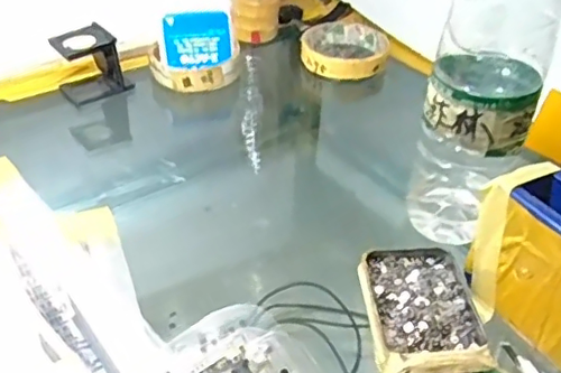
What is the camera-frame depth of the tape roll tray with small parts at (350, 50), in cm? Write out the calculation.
Edge pixels: (300, 50), (389, 50)
True size parallel to the image plane ≈ 8.8 cm
Size in pixels = 389 − 300 = 89 px
Focal length ≈ 630 px
Distance = focal length × true size / size in pixels = 630 × 8.8 / 89 = 62.3 cm
